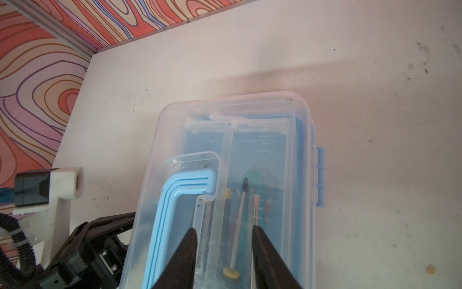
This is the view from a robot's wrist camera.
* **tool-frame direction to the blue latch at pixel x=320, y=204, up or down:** Down.
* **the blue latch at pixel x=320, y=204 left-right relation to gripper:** Right.
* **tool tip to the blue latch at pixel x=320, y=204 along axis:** 3.1 inches.
